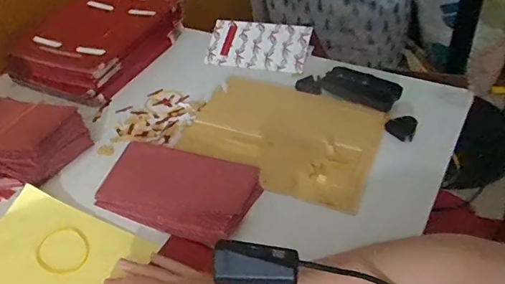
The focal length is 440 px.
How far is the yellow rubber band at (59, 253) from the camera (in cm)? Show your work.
Edge pixels: (36, 251), (88, 251)
Physical span ≈ 5.8 cm
Apparent span = 88 - 36 = 52 px
Distance = focal length * physical span / apparent span = 440 * 5.8 / 52 = 49.1 cm
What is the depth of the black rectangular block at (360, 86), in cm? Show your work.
Edge pixels: (323, 76), (398, 99)
Physical span ≈ 11.5 cm
Apparent span = sqrt((398 - 323)^2 + (99 - 76)^2) = 78 px
Distance = focal length * physical span / apparent span = 440 * 11.5 / 78 = 64.9 cm
